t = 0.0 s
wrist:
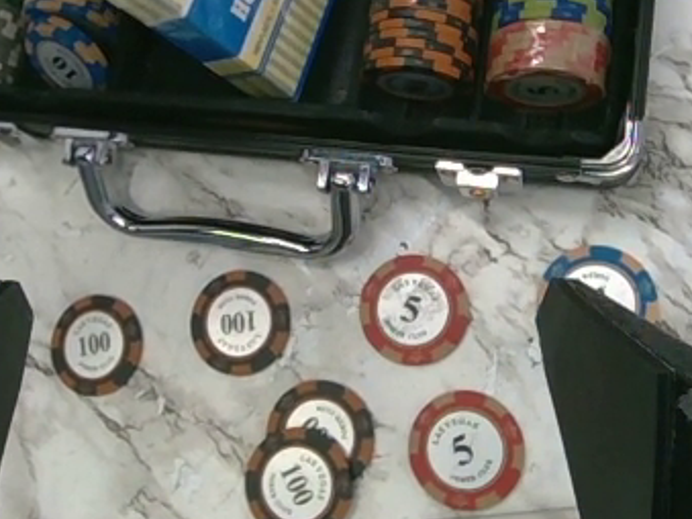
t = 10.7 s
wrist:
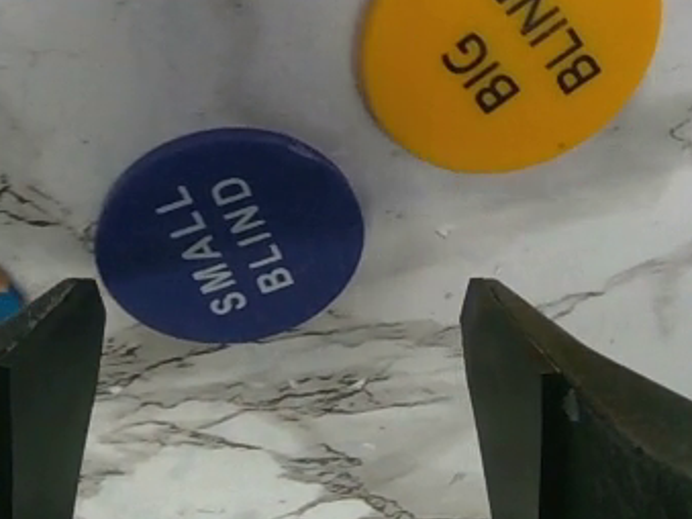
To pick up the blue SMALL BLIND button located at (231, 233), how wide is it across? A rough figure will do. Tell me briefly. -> Around 5 centimetres, I'd say.
